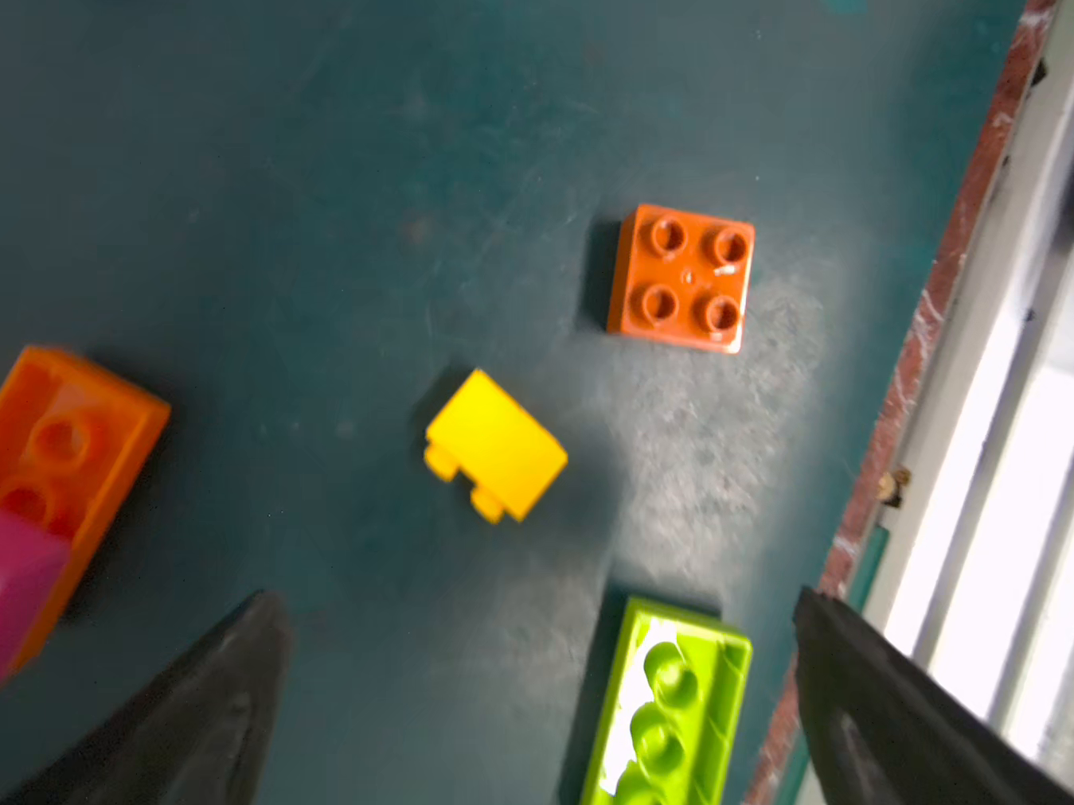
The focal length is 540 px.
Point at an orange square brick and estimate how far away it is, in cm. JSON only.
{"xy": [685, 255], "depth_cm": 13.5}
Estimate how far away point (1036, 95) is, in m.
0.168
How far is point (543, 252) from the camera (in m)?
0.148
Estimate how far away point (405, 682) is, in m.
0.140
